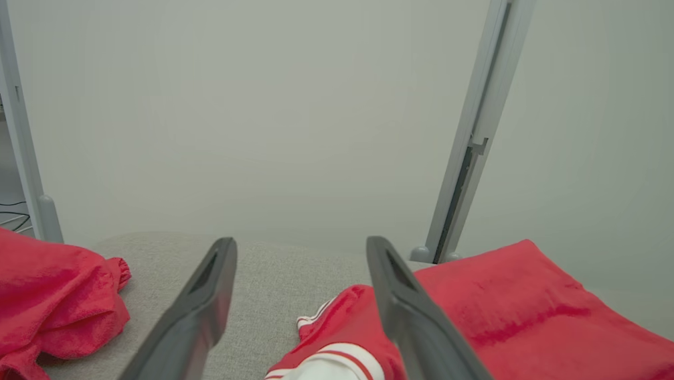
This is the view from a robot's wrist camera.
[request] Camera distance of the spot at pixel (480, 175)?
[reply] 72.6 cm.
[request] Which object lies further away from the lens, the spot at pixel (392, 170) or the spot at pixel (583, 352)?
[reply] The spot at pixel (392, 170).
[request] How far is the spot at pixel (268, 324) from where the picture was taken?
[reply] 28.4 cm.
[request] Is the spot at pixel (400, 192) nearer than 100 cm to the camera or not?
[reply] Yes.
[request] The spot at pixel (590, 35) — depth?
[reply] 63.8 cm.
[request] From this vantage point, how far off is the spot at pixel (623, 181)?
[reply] 70.9 cm.
